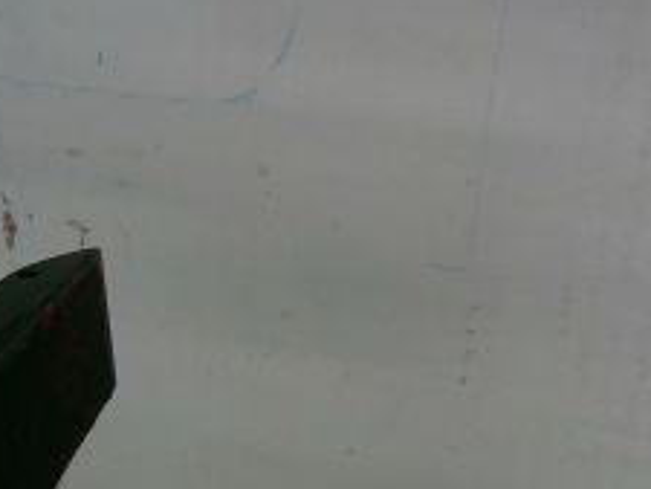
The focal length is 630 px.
<question>Compute the depth of the point at (455,397) in camera coordinates.</question>
<answer>approx. 0.249 m</answer>
<question>Calculate the distance from the point at (328,189) to the point at (461,282).</question>
<answer>approx. 0.061 m</answer>
<question>Depth of the point at (227,357) from the viewer?</question>
<answer>approx. 0.266 m</answer>
<question>what is distance of the point at (149,163) to the camera</question>
<answer>approx. 0.250 m</answer>
<question>What's the range from the camera to the point at (328,189)?</question>
<answer>approx. 0.238 m</answer>
<question>Find the distance between the point at (461,282) and the camera.</question>
<answer>approx. 0.236 m</answer>
